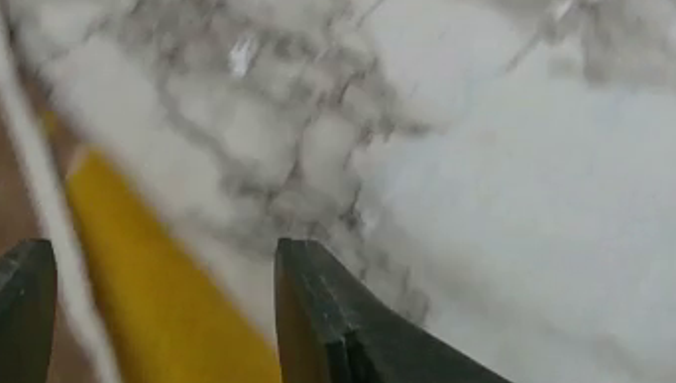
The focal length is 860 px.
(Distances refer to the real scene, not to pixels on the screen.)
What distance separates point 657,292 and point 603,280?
0.52 inches

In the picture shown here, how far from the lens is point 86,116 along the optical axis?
234 millimetres

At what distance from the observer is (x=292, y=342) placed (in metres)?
0.133

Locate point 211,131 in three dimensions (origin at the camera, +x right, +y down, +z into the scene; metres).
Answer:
(-0.035, -0.016, 0.234)

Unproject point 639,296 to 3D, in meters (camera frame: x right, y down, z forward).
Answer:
(0.075, 0.026, 0.232)

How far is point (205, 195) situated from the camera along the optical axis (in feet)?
0.765

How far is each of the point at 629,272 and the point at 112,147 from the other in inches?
5.50

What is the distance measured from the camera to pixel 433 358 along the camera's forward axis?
0.095 m

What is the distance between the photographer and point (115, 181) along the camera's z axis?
23.3cm

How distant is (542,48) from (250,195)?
0.086 metres

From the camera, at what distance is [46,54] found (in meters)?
0.235

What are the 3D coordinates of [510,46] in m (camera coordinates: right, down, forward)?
(0.044, -0.039, 0.235)

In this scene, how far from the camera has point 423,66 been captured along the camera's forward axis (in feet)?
0.769

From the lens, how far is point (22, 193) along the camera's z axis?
233 millimetres

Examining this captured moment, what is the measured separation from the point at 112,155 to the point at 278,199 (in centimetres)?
4.8

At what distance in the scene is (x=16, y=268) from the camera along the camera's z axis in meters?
0.119

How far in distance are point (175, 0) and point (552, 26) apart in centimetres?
10.1

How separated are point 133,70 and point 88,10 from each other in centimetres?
2.2
